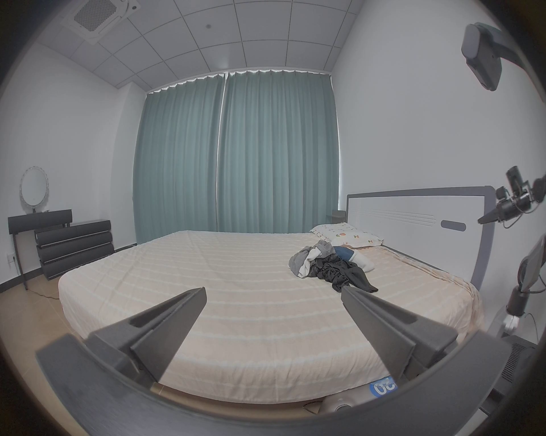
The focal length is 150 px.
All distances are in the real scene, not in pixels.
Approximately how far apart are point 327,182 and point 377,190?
893 mm

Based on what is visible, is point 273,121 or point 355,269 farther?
point 273,121

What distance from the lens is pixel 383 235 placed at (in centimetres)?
100.8

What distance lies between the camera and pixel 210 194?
1.966 meters

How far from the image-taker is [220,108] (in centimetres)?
181.7

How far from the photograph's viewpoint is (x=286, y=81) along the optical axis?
1769 millimetres

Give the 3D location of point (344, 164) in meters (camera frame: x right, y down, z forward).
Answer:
(0.937, -0.693, 1.746)

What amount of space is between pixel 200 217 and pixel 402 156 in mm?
2359

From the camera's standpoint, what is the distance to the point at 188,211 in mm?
2001

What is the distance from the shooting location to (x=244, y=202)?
1987 millimetres

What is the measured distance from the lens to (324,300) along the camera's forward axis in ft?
1.576

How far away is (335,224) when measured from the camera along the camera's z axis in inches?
63.15

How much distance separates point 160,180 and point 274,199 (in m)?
1.815

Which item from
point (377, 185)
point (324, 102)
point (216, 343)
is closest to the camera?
point (216, 343)

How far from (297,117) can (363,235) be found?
1.790 meters

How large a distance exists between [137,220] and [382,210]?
3.411 meters

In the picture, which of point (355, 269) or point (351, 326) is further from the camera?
point (355, 269)

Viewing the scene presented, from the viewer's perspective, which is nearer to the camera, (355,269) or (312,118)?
(355,269)

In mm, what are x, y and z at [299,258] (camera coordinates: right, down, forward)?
(135, 202, 719)

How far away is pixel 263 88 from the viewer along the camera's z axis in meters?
1.786

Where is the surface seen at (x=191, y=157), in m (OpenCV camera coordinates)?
(-1.192, -0.880, 1.908)

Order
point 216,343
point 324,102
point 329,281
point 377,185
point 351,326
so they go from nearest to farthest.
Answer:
point 216,343 → point 351,326 → point 329,281 → point 377,185 → point 324,102

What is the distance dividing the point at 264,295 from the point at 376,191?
1.251 m
